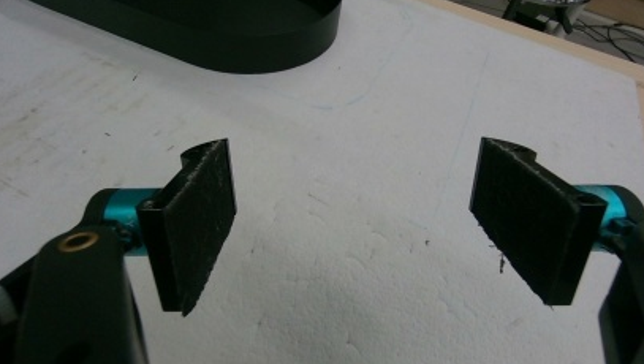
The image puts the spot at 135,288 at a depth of 14.6 cm.
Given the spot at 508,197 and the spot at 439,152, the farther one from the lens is the spot at 439,152.
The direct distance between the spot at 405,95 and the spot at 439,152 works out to 5.5 cm.
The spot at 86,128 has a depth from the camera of 19.6 cm.
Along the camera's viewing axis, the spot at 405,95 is 24.5 cm out.
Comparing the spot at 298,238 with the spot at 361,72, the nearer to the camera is the spot at 298,238.
